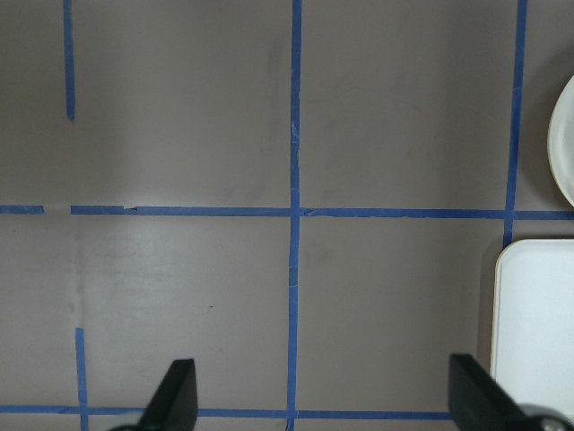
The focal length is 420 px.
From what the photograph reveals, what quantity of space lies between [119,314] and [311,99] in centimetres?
32.3

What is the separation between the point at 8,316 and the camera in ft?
1.56

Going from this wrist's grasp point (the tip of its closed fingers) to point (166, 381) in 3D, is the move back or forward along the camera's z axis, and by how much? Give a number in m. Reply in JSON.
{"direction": "back", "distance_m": 0.031}

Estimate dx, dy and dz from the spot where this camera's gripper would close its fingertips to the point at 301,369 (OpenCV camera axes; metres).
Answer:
(0.004, 0.119, 0.323)

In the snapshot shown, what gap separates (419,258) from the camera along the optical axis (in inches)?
18.33

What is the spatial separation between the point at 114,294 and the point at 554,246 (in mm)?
496

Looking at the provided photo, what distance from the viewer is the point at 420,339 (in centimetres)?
47.8

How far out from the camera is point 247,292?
1.547 feet

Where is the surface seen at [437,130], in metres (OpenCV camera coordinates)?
(0.160, -0.093, 0.448)

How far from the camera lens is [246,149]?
0.45 meters

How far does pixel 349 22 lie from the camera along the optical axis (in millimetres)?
434

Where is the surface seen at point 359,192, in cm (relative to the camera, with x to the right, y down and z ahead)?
(7.8, -2.7, 45.7)

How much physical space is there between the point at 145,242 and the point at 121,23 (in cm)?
23.4

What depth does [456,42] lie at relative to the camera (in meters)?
0.44

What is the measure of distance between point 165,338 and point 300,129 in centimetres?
28.2

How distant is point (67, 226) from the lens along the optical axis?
462 millimetres

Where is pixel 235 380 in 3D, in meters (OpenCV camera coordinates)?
(-0.061, 0.190, 0.485)

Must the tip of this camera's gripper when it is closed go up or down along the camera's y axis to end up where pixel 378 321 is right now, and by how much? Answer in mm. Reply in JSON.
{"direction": "down", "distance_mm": 62}

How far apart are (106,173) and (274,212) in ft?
0.62

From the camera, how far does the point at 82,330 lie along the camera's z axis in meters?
0.48

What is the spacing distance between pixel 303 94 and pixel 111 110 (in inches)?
8.14

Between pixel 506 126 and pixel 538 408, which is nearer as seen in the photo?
pixel 506 126

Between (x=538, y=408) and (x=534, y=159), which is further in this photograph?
(x=538, y=408)

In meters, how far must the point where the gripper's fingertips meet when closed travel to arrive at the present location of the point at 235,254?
0.31

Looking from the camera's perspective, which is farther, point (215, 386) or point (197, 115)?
point (215, 386)
